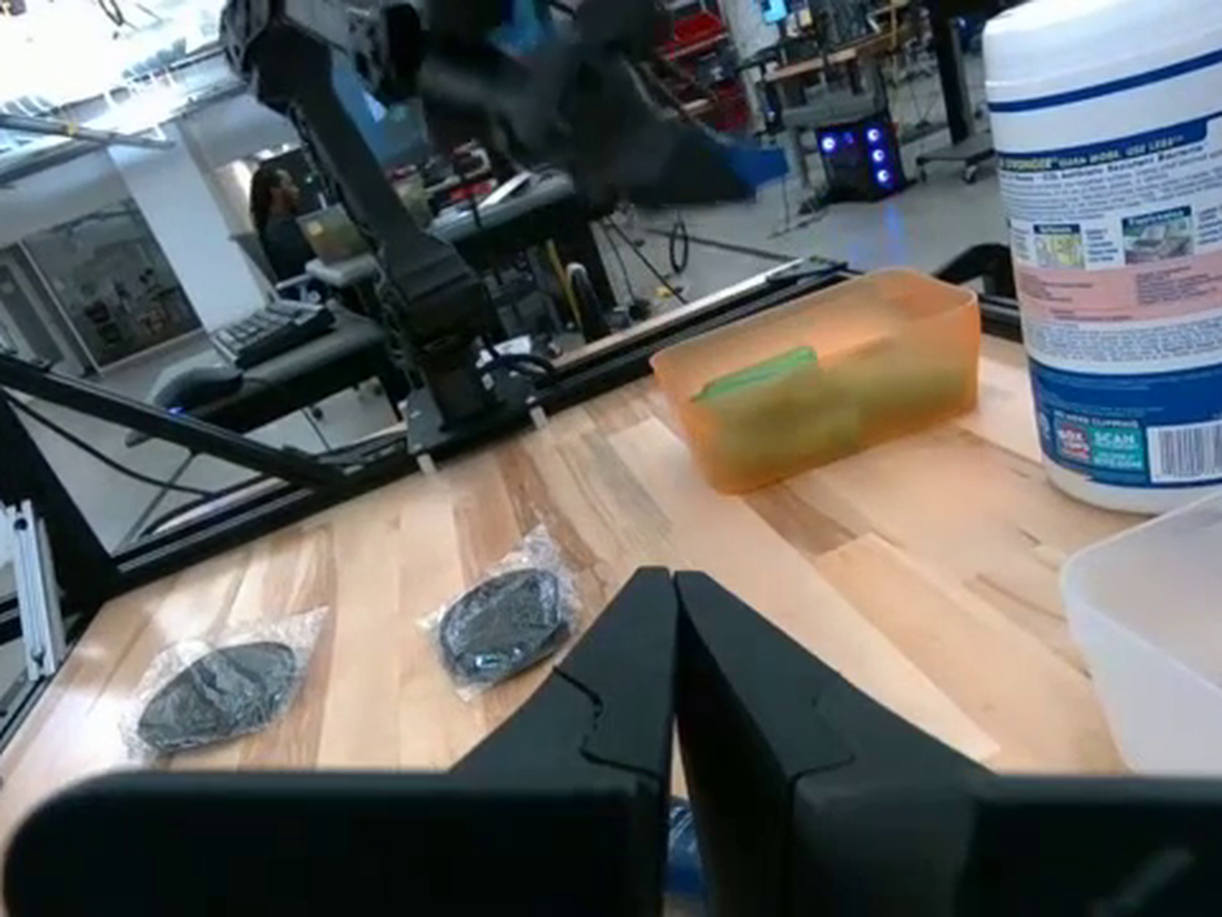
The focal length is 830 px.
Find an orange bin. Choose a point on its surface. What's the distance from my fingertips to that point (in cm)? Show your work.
Where the fingertips would meet: pixel (674, 604), depth: about 10.9 cm
Orange bin: pixel (838, 370), depth: about 47.4 cm
Ahead = object depth - fingertip depth = 47.4 - 10.9 = 36.5 cm
Right of the fingertips: about 13.0 cm
Down from the fingertips: about -7.1 cm
Straight-line distance = sqrt(ahead^2 + right^2 + down^2) = sqrt(36.5^2 + 13.0^2 + (-7.1)^2) = 39.4 cm
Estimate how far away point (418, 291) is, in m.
0.676
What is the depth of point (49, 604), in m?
0.633
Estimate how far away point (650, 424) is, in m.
0.655
